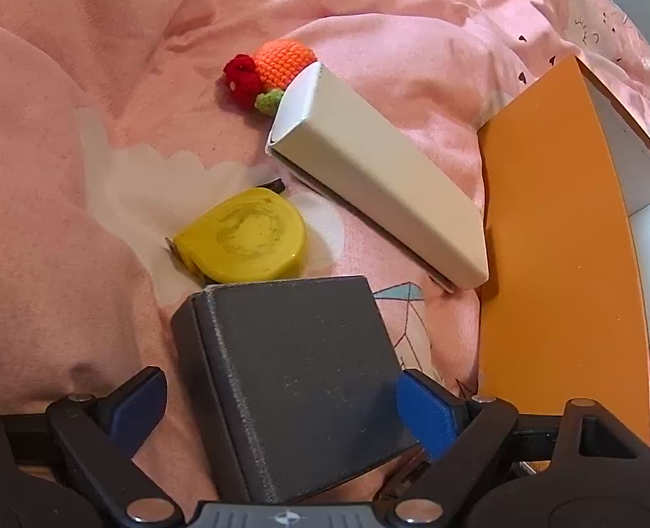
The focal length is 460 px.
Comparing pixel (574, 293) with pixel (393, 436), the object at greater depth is pixel (574, 293).
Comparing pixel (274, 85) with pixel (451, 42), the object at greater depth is pixel (451, 42).
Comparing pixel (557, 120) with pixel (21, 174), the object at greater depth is pixel (557, 120).
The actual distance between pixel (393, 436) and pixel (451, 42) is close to 31.9 cm.
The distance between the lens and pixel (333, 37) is 29.8 cm.
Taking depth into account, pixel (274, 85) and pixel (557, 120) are 19.3 cm apart.
